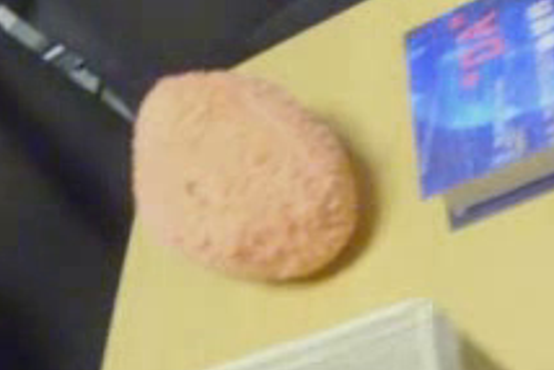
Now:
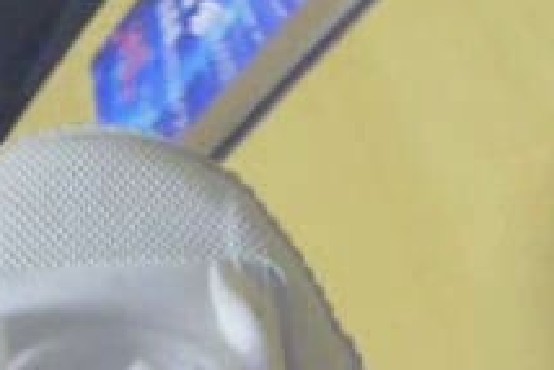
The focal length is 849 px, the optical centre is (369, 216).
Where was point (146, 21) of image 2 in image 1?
[504, 18]
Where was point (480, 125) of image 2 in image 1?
out of view
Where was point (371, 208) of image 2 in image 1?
out of view
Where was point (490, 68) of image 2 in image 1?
out of view
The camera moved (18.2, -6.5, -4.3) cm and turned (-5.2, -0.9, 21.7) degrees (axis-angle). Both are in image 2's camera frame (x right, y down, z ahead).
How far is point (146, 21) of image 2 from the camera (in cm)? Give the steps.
In image 1: (504, 18)
Lens distortion: too large to triangulate
Estimated depth ≈ 55.6 cm
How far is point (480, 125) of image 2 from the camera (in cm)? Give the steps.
In image 1: out of view, so can't triangulate
Estimated depth ≈ 37.4 cm
